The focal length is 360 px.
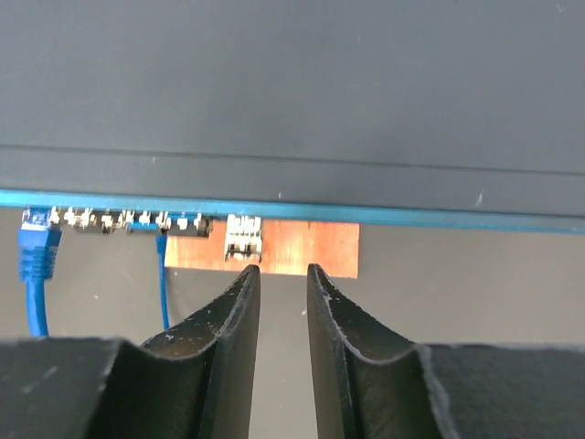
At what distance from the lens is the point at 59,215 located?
0.137m

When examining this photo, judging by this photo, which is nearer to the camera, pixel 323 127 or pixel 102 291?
pixel 323 127

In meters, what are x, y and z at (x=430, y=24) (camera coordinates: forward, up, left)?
(0.134, 0.075, -0.052)

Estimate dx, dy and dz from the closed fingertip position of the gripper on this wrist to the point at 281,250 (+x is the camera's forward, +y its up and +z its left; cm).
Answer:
(26.7, -1.2, 0.8)

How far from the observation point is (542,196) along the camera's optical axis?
13.0cm

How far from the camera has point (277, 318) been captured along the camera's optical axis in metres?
0.413

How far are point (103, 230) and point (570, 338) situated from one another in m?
0.521

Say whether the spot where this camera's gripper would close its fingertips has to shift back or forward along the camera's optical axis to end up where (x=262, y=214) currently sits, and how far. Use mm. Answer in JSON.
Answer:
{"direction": "back", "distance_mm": 20}

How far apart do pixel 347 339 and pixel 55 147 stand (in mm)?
122

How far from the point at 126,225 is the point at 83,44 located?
6.8cm

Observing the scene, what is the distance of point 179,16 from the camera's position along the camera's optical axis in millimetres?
132

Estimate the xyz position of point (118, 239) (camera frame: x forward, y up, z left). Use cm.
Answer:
(41.6, -1.9, 20.3)

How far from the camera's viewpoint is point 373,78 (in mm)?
132

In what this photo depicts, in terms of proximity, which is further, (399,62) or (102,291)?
(102,291)

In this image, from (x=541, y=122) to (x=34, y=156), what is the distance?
0.186 metres

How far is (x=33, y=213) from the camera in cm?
14.8

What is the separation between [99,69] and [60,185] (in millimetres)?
45

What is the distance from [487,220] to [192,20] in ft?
0.431

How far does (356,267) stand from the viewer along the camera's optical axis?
0.419 m

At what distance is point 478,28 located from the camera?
0.134 m

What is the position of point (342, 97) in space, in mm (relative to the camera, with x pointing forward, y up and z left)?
(131, 46, -18)

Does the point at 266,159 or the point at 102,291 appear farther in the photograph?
the point at 102,291

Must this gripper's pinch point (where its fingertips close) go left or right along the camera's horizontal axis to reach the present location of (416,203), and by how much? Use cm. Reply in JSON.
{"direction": "right", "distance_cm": 4.8}

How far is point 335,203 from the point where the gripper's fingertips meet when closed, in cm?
3.9

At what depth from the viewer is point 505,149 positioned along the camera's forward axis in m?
0.131
